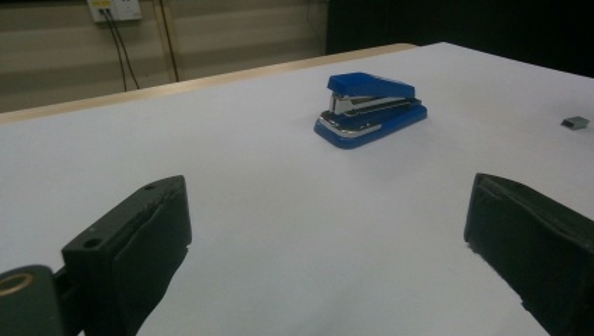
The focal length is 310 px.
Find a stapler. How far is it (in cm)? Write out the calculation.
Position in the image: (370, 109)
Endpoints: (364, 143), (381, 78)
Size in pixels = √((381 - 364)² + (143 - 78)²) = 67 px
Real size ≈ 6.7 cm
Distance = focal length × real size / size in pixels = 310 × 6.7 / 67 = 31.0 cm
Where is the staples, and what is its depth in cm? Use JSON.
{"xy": [575, 122], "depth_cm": 33.8}
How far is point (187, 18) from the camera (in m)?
1.36
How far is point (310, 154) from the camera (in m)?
0.29
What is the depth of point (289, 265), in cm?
19.0
